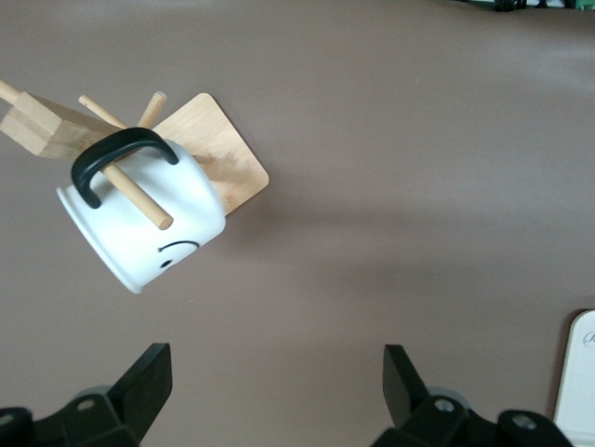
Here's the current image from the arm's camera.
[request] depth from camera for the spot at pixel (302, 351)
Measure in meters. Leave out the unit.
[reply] 0.555
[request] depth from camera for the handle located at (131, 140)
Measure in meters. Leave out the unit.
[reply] 0.214
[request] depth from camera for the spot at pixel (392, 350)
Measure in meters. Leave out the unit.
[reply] 0.143
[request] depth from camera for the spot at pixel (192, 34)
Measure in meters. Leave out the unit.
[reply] 0.511
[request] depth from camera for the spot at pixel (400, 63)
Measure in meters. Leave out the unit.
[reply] 0.519
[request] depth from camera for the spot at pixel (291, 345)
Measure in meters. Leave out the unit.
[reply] 0.554
